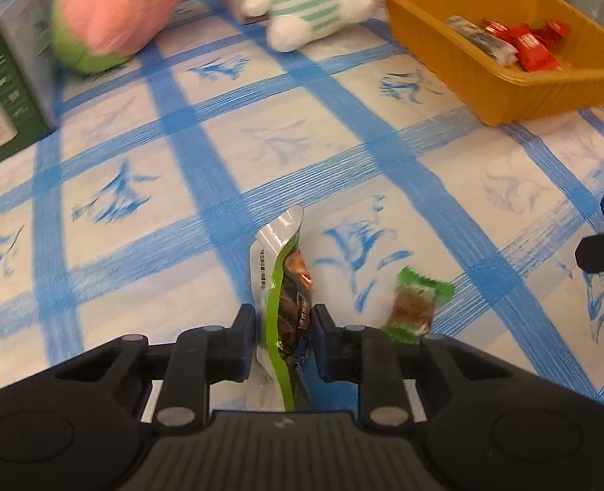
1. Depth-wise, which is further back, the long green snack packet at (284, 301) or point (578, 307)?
point (578, 307)
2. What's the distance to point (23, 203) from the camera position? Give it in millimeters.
225 millimeters
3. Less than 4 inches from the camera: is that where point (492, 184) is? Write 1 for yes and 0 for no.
0
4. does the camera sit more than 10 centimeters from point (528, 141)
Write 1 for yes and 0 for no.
1
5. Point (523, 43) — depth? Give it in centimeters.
28 centimeters
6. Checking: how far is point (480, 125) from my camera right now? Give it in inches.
10 inches
